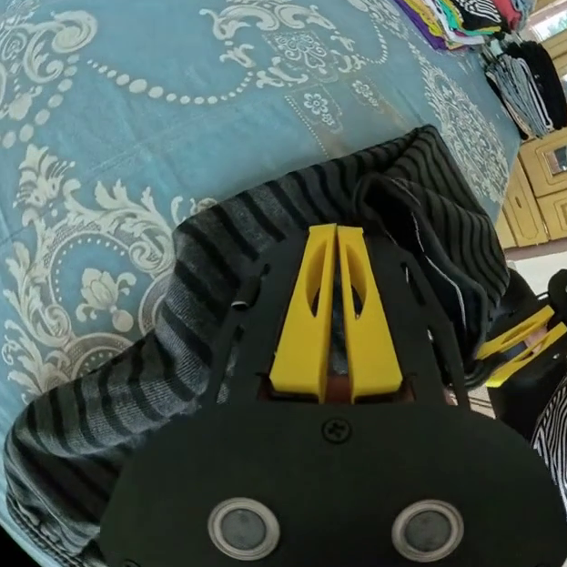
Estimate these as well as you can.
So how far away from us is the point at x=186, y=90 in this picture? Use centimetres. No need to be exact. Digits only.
26
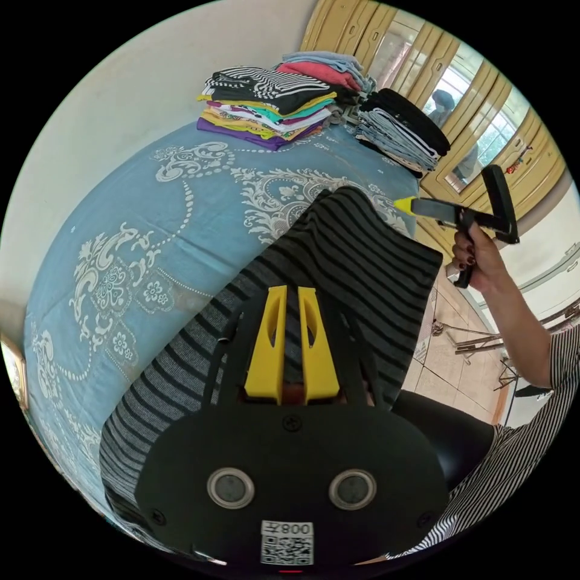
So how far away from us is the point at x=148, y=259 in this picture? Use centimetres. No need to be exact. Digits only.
28
